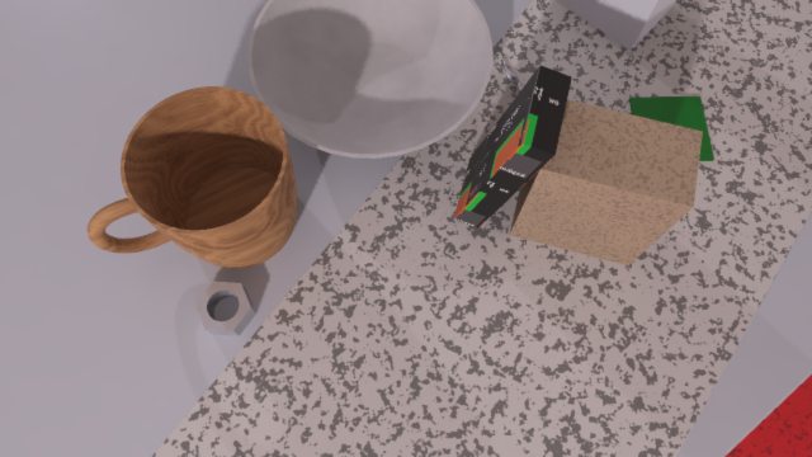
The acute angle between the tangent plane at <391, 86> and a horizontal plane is 0°.
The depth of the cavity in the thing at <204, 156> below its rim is 8.9 cm.
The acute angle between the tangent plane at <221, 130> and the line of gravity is 5°.
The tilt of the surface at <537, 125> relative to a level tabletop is 12°.
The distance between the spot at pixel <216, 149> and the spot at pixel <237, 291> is 10.3 cm.
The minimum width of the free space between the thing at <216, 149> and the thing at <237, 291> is 1.1 cm.
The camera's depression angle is 69°.
